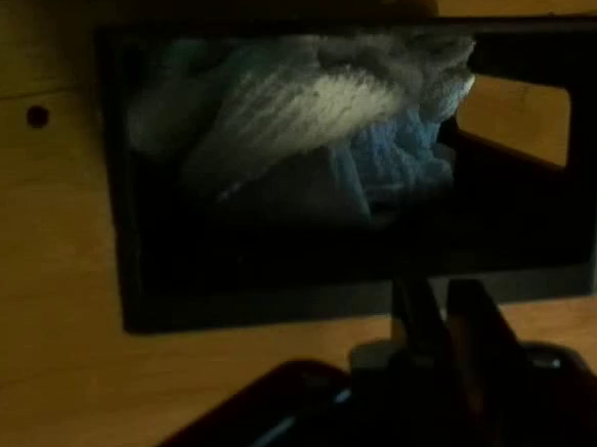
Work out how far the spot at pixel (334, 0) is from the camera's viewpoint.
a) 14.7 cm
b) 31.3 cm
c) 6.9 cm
b)
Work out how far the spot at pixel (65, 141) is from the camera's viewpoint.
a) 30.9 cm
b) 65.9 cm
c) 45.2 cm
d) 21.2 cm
a)
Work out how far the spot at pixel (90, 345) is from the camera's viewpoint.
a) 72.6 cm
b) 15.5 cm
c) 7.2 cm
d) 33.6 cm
d)
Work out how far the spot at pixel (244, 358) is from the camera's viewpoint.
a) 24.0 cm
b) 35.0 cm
b)
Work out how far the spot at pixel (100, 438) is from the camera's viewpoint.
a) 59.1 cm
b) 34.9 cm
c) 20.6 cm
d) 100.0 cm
b)
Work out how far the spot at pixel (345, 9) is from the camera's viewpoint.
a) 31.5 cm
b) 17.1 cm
a)
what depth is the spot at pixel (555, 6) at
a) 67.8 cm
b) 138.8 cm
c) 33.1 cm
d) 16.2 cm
c)
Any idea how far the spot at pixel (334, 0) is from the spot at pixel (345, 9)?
0.6 cm
